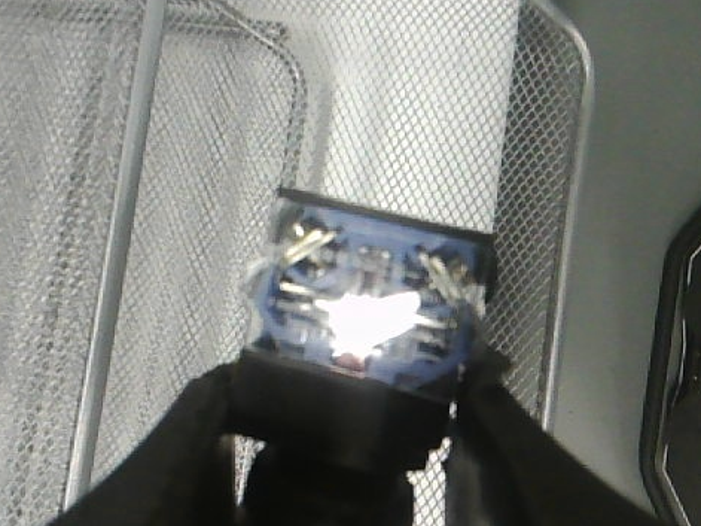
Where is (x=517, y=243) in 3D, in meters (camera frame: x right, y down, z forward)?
(0.068, -0.008, 0.298)

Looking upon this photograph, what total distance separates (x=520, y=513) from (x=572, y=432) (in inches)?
40.10

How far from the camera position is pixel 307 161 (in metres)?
0.369

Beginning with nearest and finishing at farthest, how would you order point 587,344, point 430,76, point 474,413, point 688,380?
point 474,413 < point 430,76 < point 688,380 < point 587,344

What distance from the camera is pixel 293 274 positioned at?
0.111 meters

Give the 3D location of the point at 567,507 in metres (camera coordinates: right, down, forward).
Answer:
(0.022, 0.025, 0.076)

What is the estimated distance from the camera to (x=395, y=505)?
11.0 centimetres

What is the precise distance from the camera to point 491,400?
4.11 inches

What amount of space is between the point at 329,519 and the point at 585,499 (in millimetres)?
40

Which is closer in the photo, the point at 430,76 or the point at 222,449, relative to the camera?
the point at 222,449

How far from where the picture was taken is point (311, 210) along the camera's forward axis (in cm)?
11.2

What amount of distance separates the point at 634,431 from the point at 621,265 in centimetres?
22.6

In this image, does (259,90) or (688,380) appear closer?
(259,90)

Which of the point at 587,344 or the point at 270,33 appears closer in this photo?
the point at 270,33

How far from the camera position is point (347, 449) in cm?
10.5

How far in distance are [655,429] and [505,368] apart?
3.182ft

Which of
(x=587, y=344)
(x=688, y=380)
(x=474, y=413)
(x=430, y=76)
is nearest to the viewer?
(x=474, y=413)

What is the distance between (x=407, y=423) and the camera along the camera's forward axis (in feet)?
0.352

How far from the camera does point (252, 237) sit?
361 mm

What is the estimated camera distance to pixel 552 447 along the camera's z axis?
0.091 m

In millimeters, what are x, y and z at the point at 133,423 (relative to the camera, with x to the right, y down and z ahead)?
(-108, 80, 362)

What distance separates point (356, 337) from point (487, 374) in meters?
0.022

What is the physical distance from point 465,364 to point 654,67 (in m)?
1.031
